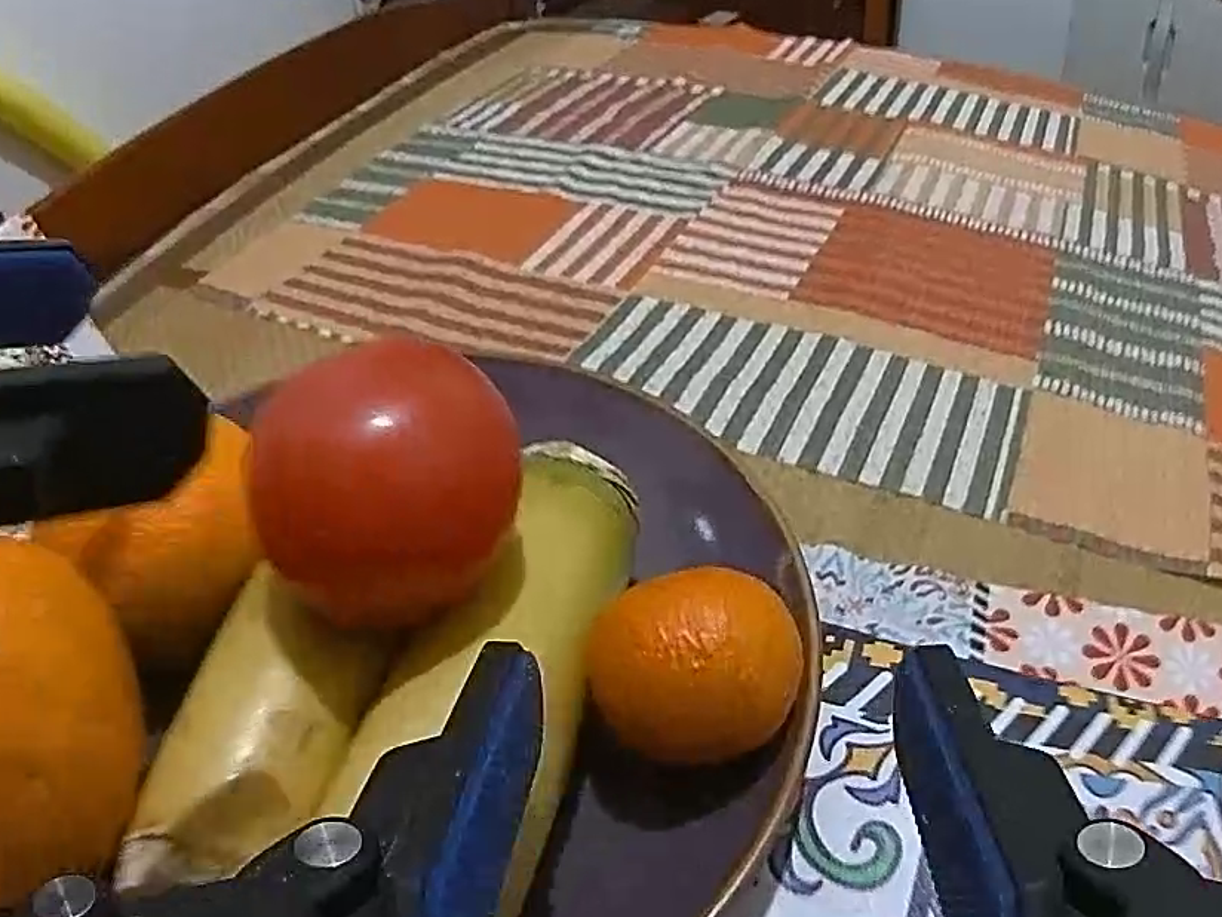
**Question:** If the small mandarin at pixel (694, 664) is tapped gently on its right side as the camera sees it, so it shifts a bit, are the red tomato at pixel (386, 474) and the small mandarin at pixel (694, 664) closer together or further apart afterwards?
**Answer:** closer together

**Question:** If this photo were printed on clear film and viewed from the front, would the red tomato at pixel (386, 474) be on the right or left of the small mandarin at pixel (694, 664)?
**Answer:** left

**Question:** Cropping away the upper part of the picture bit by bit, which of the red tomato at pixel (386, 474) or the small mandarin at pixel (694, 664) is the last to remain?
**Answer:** the small mandarin

